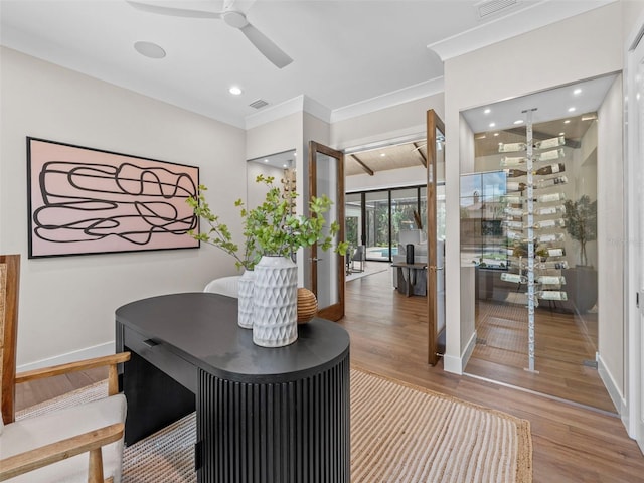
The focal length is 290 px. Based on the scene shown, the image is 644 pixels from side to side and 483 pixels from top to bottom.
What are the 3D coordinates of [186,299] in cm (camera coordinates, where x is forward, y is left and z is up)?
(189, 88, -38)

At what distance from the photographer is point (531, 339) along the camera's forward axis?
8.79 feet

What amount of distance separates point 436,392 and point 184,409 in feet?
6.15

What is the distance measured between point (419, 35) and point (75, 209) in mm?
3491

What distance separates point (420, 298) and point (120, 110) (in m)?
5.28

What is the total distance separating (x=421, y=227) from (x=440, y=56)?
5.81 meters

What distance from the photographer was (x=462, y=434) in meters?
1.83

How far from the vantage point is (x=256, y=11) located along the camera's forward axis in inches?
86.6

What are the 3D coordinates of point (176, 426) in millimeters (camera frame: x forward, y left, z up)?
(1915, 956, -1214)

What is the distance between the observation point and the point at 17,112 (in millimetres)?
2477

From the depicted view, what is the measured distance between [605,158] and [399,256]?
4022 mm

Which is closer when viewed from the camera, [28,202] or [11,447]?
[11,447]

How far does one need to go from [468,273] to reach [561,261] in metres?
0.78

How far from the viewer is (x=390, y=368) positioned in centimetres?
271

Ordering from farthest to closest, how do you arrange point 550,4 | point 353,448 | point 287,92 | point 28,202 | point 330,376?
1. point 287,92
2. point 28,202
3. point 550,4
4. point 353,448
5. point 330,376

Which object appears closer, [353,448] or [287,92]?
[353,448]

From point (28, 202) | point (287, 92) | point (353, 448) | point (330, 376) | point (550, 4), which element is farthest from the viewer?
point (287, 92)

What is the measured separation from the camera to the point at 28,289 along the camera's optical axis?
2.54m

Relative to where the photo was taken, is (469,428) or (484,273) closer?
(469,428)

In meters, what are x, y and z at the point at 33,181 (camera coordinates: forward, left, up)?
(2.53, 2.51, 0.52)

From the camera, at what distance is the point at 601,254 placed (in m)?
2.35

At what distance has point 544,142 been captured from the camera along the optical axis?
8.67 ft

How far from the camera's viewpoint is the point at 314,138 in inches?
153
